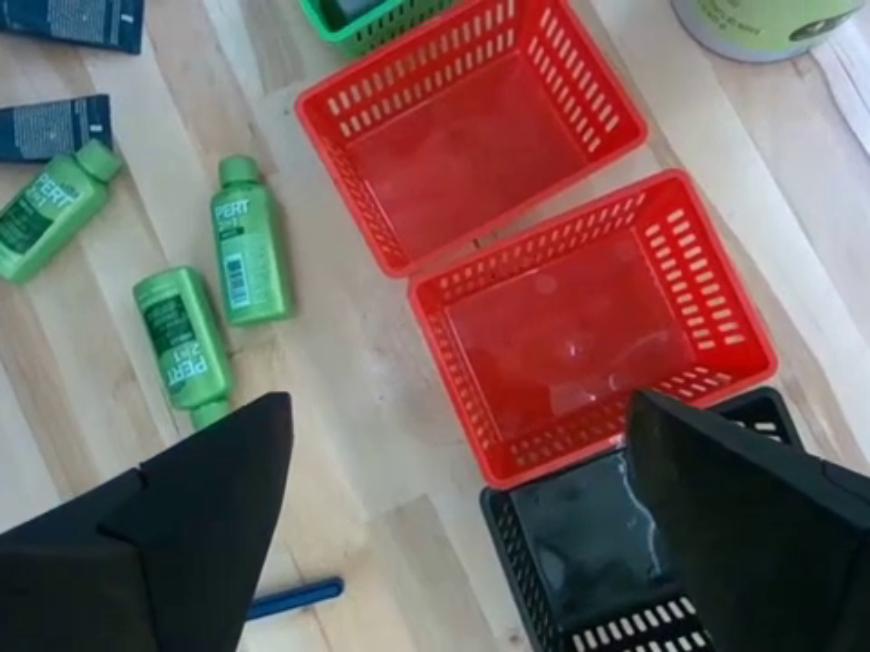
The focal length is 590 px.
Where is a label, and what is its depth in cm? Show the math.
Position in the image: (180, 354)
Edges: (160, 300), (189, 379)
Span in the image = sqrt((189 - 160)^2 + (379 - 300)^2) = 84 px
Real span ≈ 4.8 cm
Depth = focal length * real span / span in the image = 590 * 4.8 / 84 = 33.7 cm
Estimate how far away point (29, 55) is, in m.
0.39
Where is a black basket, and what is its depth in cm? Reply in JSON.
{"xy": [595, 589], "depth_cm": 32.9}
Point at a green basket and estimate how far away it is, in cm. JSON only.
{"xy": [381, 33], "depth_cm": 32.7}
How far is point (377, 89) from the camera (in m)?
0.33
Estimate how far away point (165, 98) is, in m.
0.38
